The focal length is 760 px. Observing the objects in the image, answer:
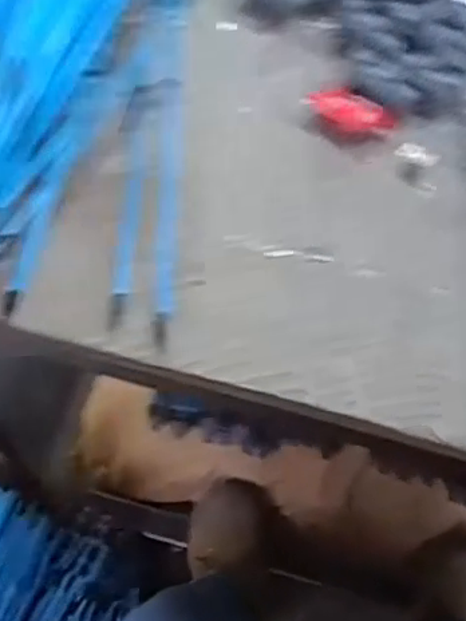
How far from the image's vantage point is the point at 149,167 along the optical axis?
0.412 metres

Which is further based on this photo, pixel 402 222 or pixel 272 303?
pixel 402 222

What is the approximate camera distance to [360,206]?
41.6 centimetres

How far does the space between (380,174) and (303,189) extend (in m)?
0.042

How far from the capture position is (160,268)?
1.258ft

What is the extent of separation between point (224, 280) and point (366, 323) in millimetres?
75

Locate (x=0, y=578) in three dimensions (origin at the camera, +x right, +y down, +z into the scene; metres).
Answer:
(-0.229, 0.264, 0.715)

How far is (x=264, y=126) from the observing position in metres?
0.428

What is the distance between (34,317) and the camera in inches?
14.84

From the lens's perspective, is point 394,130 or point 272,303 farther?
point 394,130

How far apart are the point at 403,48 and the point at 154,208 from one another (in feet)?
0.544

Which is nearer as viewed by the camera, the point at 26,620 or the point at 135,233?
the point at 135,233

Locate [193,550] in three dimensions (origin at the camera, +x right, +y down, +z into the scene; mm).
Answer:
(-49, 303, 919)

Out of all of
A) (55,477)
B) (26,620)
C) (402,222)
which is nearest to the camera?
(402,222)

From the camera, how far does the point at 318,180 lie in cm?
42.3

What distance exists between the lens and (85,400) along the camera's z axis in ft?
3.205

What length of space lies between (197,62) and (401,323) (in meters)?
0.183

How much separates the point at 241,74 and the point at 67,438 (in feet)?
2.111

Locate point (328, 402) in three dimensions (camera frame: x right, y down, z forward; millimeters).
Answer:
(46, 45, 364)

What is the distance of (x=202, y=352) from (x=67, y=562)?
1.693 ft

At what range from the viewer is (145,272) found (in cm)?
38.3

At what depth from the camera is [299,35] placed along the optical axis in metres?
0.451

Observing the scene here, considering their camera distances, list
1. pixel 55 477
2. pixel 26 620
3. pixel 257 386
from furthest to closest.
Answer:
pixel 55 477
pixel 26 620
pixel 257 386
